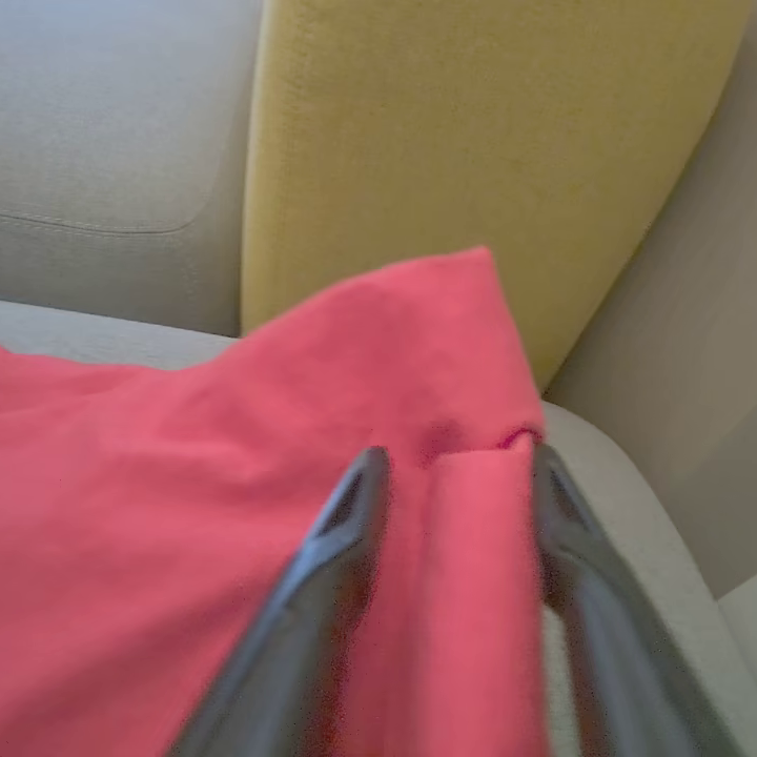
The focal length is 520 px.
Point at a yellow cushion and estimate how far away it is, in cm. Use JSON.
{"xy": [474, 122], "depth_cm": 32.5}
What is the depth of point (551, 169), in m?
0.354
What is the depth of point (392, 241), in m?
0.378
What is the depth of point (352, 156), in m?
0.333
